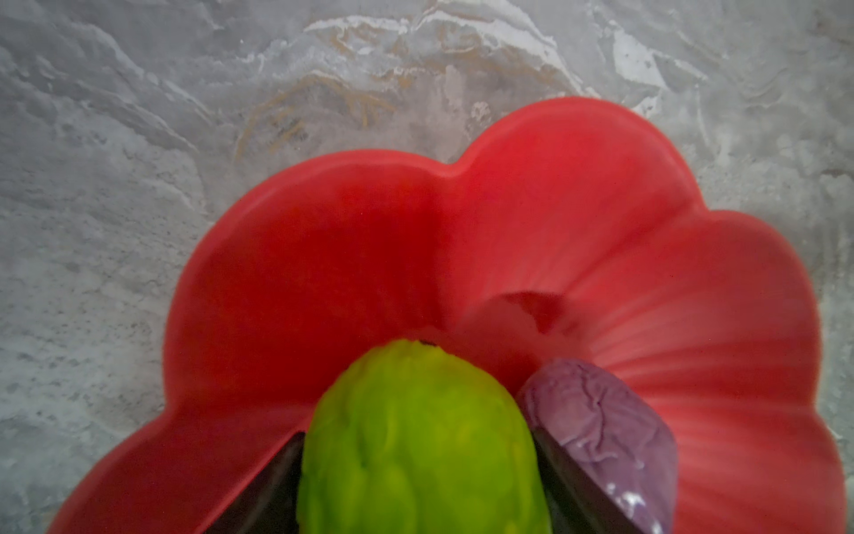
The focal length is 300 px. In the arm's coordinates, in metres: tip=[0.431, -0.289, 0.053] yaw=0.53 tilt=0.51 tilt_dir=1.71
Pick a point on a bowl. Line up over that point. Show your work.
Bowl: at (532, 252)
Where the gripper would land: (398, 400)
Gap right in the image ≈ 0.051 m
Gap up in the image ≈ 0.059 m
Image right, in the arm's axes = (cos(yaw), sin(yaw)) = (cos(0.53), sin(0.53)) = (0.863, 0.506)
Image up, in the arm's axes = (-sin(yaw), cos(yaw)) = (-0.506, 0.863)
Move = gap right × image right + gap up × image up = 0.051 × (0.863, 0.506) + 0.059 × (-0.506, 0.863) = (0.014, 0.077) m
Target = tip + move = (0.431, -0.289) + (0.014, 0.077) = (0.445, -0.212) m
Length of the move = √(0.014² + 0.077²) = 0.078 m
Lined up to begin with (within 0.02 m)? 0.078 ≥ 0.02, so no
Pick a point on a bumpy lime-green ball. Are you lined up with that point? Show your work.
Bumpy lime-green ball: at (419, 457)
Where the gripper would land: (398, 400)
Gap right in the image ≈ -0.005 m (as if seen from straight overhead; perspective puts the point's pixel right of the landing spot)
Gap up in the image ≈ 0.015 m (as if seen from straight overhead; perspective puts the point's pixel below the landing spot)
Image right, in the arm's axes = (cos(yaw), sin(yaw)) = (cos(0.53), sin(0.53)) = (0.863, 0.506)
Image up, in the arm's axes = (-sin(yaw), cos(yaw)) = (-0.506, 0.863)
Move = gap right × image right + gap up × image up = -0.005 × (0.863, 0.506) + 0.015 × (-0.506, 0.863) = (-0.012, 0.010) m
Target = tip + move = (0.431, -0.289) + (-0.012, 0.010) = (0.419, -0.279) m
Length of the move = √((-0.012)² + 0.010²) = 0.016 m
Lined up (within 0.02 m)? 0.016 < 0.02, so yes
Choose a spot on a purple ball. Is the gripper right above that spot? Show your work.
Purple ball: at (574, 399)
Where the gripper would land: (398, 400)
Gap right in the image ≈ 0.051 m
Gap up in the image ≈ 0.013 m
Image right, in the arm's axes = (cos(yaw), sin(yaw)) = (cos(0.53), sin(0.53)) = (0.863, 0.506)
Image up, in the arm's axes = (-sin(yaw), cos(yaw)) = (-0.506, 0.863)
Move = gap right × image right + gap up × image up = 0.051 × (0.863, 0.506) + 0.013 × (-0.506, 0.863) = (0.037, 0.037) m
Target = tip + move = (0.431, -0.289) + (0.037, 0.037) = (0.468, -0.252) m
Length of the move = √(0.037² + 0.037²) = 0.052 m
Lined up (within 0.02 m)? 0.052 ≥ 0.02, so no
